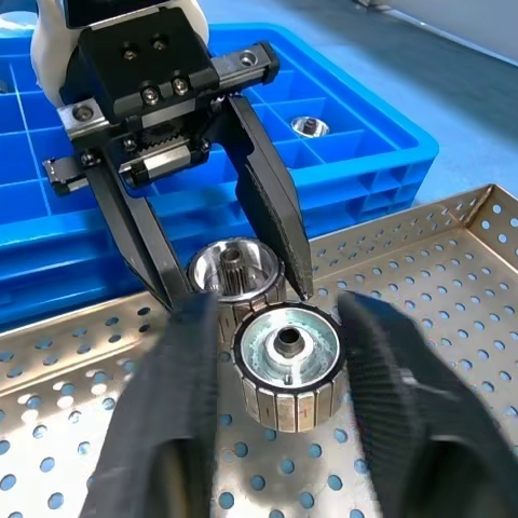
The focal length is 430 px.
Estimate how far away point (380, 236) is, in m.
0.256
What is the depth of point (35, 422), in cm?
17.8
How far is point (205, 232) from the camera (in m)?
0.213
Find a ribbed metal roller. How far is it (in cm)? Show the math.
Location: (285, 345)
Opposite edges: (280, 303), (300, 430)
Size in pixels = sqrt((300 - 280)**2 + (430 - 303)**2) = 129 px
Real size ~ 3.7 cm
Distance from the camera = focal length * real size / size in pixels = 430 * 3.7 / 129 = 12.3 cm
